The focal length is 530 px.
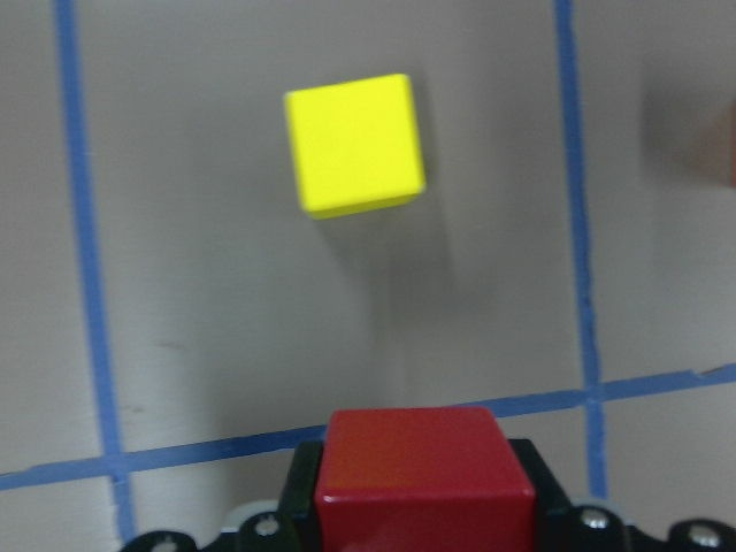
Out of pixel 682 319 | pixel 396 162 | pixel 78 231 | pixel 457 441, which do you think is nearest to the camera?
pixel 457 441

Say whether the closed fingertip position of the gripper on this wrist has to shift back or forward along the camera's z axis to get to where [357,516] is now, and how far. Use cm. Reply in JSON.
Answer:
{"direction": "back", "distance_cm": 4.1}

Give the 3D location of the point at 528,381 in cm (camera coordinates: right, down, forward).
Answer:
(7.7, 5.3, 26.5)

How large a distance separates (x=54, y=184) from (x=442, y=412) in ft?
0.681

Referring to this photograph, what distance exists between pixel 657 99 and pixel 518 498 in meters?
0.226

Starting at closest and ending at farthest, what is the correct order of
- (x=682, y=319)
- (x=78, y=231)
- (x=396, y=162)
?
1. (x=396, y=162)
2. (x=78, y=231)
3. (x=682, y=319)

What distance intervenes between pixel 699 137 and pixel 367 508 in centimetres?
25.1

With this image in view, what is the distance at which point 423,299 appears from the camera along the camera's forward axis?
26.0 centimetres

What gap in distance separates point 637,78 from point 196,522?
1.006ft

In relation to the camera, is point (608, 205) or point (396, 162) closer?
point (396, 162)

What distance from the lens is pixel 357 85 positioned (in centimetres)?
20.7

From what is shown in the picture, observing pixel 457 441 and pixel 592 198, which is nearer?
pixel 457 441

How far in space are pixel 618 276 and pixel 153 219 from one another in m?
0.228

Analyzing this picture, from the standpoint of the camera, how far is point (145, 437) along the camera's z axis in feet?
0.834

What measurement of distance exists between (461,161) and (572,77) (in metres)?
0.068

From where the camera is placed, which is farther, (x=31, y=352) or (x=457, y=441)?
(x=31, y=352)

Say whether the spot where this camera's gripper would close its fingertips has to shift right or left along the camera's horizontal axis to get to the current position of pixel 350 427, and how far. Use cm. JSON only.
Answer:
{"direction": "left", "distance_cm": 1.8}

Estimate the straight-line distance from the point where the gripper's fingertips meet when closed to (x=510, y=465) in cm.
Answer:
3.9

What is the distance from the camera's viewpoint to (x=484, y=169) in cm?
25.9

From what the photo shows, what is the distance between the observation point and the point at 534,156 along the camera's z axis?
26.0 centimetres

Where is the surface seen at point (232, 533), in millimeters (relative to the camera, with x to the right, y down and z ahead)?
(-29, 53, 109)

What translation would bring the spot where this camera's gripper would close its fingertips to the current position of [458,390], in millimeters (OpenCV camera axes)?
(30, -1, 102)

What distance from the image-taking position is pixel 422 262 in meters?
0.259

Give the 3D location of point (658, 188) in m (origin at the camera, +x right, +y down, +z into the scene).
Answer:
(0.142, -0.043, 0.265)

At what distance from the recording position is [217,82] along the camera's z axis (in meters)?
0.249

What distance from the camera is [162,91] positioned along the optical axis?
0.248 m

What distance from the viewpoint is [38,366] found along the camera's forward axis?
0.820ft
